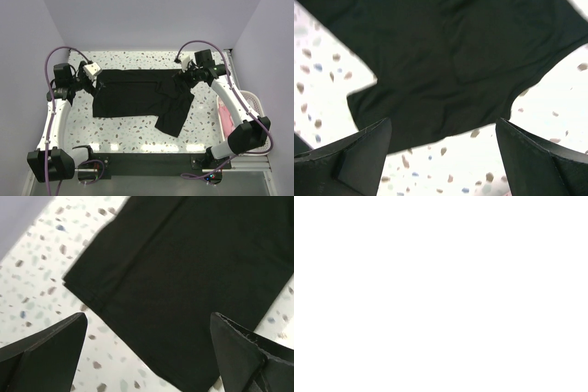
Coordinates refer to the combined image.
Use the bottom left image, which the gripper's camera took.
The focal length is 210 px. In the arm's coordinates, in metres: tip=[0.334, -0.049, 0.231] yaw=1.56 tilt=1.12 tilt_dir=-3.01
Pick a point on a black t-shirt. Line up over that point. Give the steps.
Black t-shirt: at (200, 252)
Spot straight below the gripper: (189, 329)
Gap right in the image ≈ 0.025 m
Gap up in the image ≈ 0.131 m
Image right, in the arm's axes = (cos(yaw), sin(yaw)) = (cos(1.56), sin(1.56)) = (0.011, 1.000)
Image up, in the arm's axes = (-sin(yaw), cos(yaw)) = (-1.000, 0.011)
Move = gap right · image right + gap up · image up = 0.025 · (0.011, 1.000) + 0.131 · (-1.000, 0.011) = (-0.131, 0.026) m
Goal = tip + move = (0.334, -0.049) + (-0.131, 0.026) = (0.203, -0.023) m
Distance to move = √((-0.131)² + 0.026²) = 0.134 m
Lined up to begin with (within 0.02 m)? 0.134 ≥ 0.02, so no
